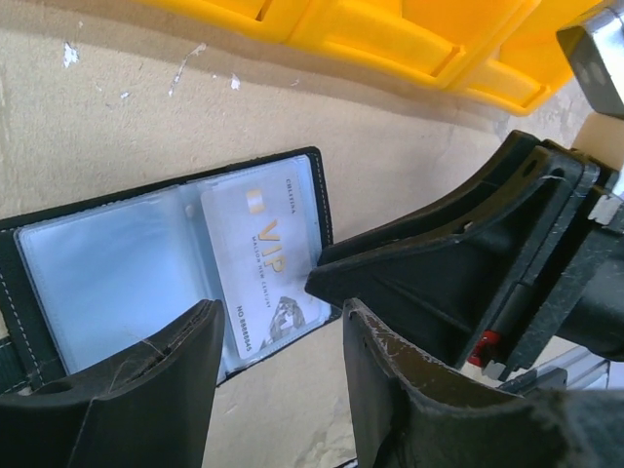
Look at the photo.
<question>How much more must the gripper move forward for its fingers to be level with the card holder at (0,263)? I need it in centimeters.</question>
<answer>About 1.0 cm.</answer>
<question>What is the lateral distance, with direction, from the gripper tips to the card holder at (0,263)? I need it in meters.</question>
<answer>Left 0.098 m.</answer>
